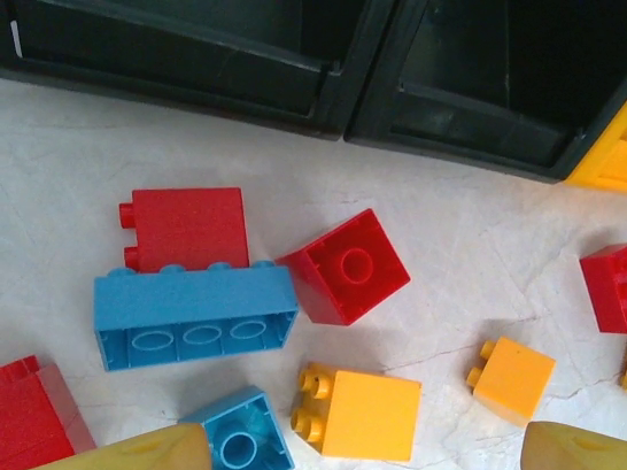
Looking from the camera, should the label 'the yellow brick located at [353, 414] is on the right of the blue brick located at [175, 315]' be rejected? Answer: no
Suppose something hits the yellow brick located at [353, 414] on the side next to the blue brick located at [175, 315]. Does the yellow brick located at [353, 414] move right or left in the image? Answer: right
